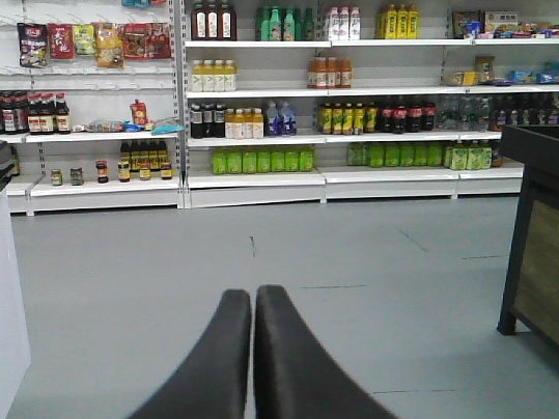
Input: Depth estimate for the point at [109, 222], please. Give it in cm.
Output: Approx. 291.0 cm
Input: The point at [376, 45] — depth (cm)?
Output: Approx. 312.8 cm
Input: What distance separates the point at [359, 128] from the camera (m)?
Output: Approx. 3.329 m
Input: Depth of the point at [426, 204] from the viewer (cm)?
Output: Approx. 331.1 cm
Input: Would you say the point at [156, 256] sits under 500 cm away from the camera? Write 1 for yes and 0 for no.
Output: 1
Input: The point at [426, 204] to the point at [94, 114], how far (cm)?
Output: Approx. 221.2 cm
